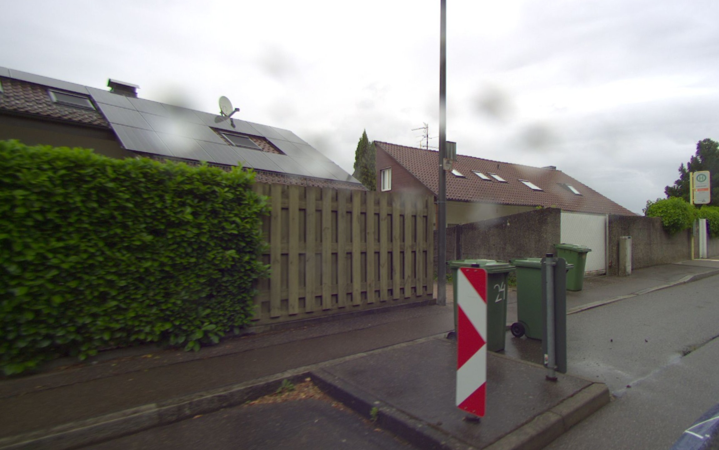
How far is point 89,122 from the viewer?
1062cm

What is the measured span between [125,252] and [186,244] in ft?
1.99

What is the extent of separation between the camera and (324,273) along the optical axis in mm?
5939

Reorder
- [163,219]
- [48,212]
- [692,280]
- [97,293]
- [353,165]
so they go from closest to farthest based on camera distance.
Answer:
[48,212]
[97,293]
[163,219]
[692,280]
[353,165]

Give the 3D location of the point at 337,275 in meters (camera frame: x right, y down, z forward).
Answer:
(-0.32, 0.72, 6.10)

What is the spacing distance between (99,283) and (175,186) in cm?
120

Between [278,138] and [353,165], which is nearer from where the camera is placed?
[278,138]

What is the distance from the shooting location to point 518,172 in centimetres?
2897

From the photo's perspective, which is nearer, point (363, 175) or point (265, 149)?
point (265, 149)

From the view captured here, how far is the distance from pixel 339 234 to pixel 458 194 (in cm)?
1570

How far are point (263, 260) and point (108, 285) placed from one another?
1769 mm

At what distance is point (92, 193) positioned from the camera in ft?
13.3

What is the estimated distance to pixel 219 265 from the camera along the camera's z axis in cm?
486

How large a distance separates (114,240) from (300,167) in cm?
993

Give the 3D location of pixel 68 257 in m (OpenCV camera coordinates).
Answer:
(-2.72, 0.30, 3.92)

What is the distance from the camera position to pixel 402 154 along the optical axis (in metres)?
23.9

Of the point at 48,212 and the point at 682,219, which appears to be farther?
the point at 682,219

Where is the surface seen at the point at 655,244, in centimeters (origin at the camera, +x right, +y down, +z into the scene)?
(1055, 65, 1455)

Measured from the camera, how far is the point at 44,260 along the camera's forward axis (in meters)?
3.82

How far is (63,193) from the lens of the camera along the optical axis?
393 centimetres

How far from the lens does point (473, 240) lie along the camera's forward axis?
12425 mm

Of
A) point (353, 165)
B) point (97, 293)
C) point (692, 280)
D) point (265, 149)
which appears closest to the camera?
point (97, 293)

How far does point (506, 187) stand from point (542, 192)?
3.32m
